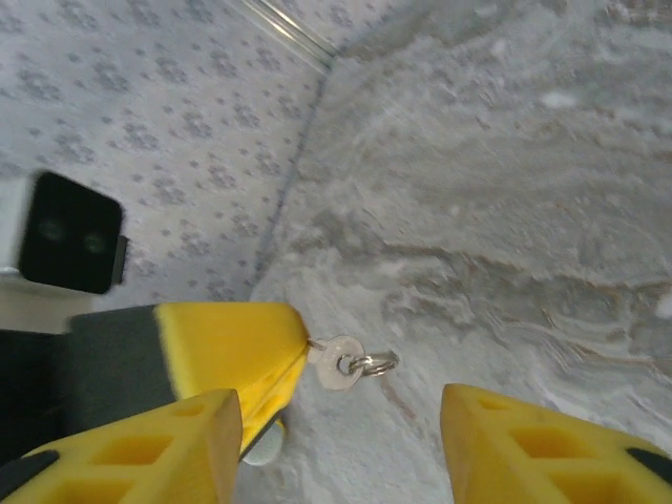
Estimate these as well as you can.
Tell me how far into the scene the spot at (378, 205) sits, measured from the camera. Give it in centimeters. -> The camera is 44 centimeters from the spot at (378, 205).
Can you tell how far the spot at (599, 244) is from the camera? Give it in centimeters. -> The spot at (599, 244) sits about 25 centimeters away.
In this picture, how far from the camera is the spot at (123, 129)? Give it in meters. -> 0.56 meters from the camera.
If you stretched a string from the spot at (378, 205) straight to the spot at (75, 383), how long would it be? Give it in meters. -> It's about 0.36 meters.
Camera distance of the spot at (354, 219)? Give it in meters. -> Maybe 0.47 meters.
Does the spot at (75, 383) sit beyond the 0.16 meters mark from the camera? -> No.
